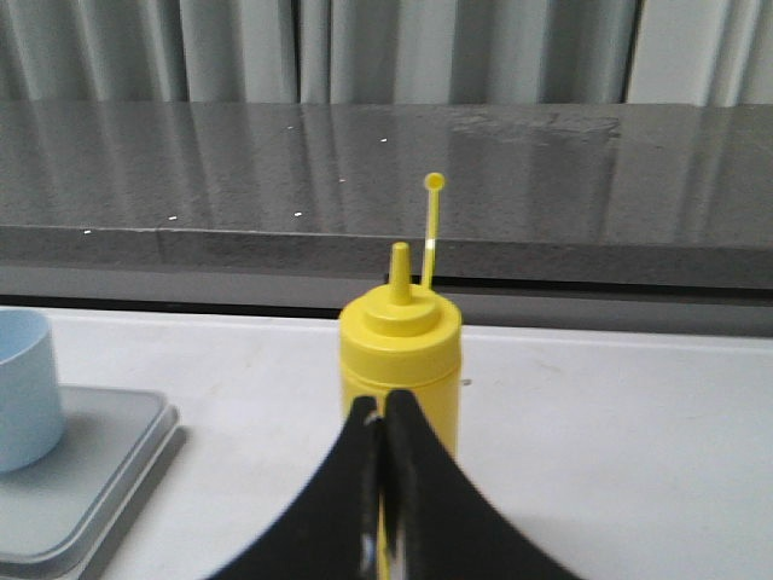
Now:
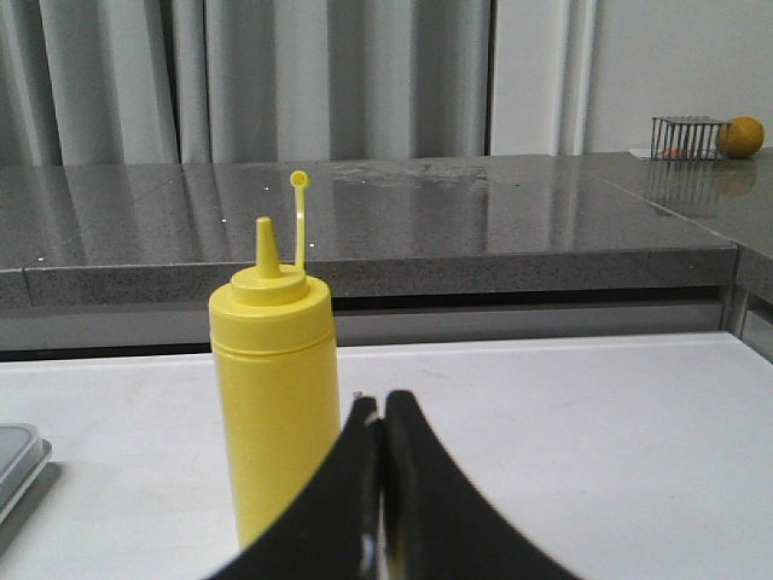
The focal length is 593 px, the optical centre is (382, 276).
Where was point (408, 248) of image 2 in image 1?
[532, 228]
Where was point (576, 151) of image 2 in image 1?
[729, 101]
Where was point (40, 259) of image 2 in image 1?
[171, 218]
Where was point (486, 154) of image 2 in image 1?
[622, 99]
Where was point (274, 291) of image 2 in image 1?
[406, 322]
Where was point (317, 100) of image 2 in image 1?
[439, 38]
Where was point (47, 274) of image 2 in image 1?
[178, 235]
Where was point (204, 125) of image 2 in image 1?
[323, 63]
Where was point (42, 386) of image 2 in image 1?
[173, 340]
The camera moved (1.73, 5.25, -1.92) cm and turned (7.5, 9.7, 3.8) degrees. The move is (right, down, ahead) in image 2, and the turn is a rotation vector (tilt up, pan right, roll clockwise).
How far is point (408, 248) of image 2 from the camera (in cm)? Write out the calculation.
In image 1: (532, 228)
Lens distortion: small
Corrected for the turn = (532, 228) rotated by (-7.5, -9.7, -3.8) degrees = (427, 300)
Parallax in y = 300 − 248 = 52 px
Pixels from centre = 300 − 276 = 24 px
Depth = (focal length × move down − pixels from centre × move ahead) ÷ parallax = (593 × 5.25 − 24 × (-1.92)) ÷ 52 = (3113.25 − (-46.08)) ÷ 52 = 3159.33 ÷ 52 = 60.8 cm
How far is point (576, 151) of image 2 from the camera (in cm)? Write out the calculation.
In image 1: (729, 101)
Lens distortion: small
Corrected for the turn = (729, 101) rotated by (-7.5, -9.7, -3.8) degrees = (589, 176)
Parallax in y = 176 − 151 = 25 px
Pixels from centre = 176 − 276 = -100 px
Depth = (focal length × move down − pixels from centre × move ahead) ÷ parallax = (593 × 5.25 − (-100) × (-1.92)) ÷ 25 = (3113.25 − 192) ÷ 25 = 2921.25 ÷ 25 = 116.8 cm
